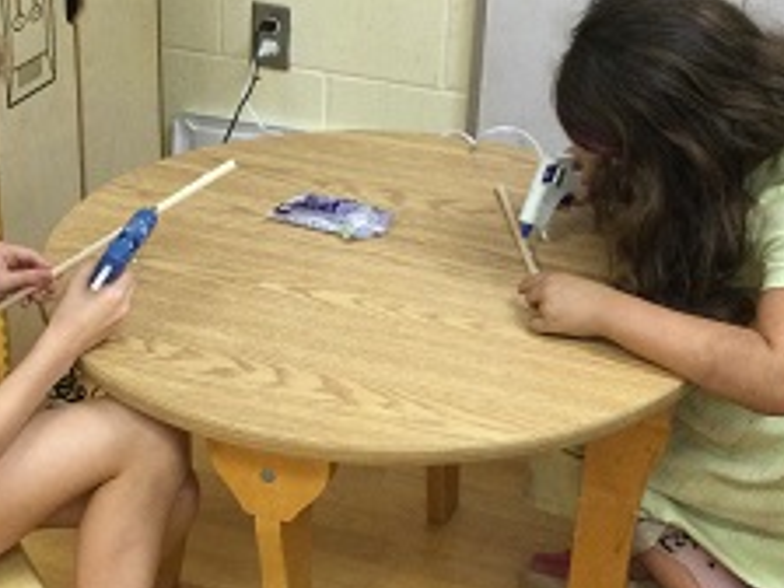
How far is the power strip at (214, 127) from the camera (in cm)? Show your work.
Endpoints: (170, 149), (285, 126)
Real size ≈ 21.3 cm
Apparent size = √((285 - 170)² + (149 - 126)²) = 117 px
Focal length ≈ 1570 px
Distance from the camera = focal length × real size / apparent size = 1570 × 21.3 / 117 = 285.8 cm
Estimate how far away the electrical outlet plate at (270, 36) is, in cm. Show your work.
Endpoints: (271, 3), (269, 70)
Real size ≈ 11.7 cm
Apparent size = √((271 - 269)² + (70 - 3)²) = 67 px
Distance from the camera = focal length × real size / apparent size = 1570 × 11.7 / 67 = 274.2 cm
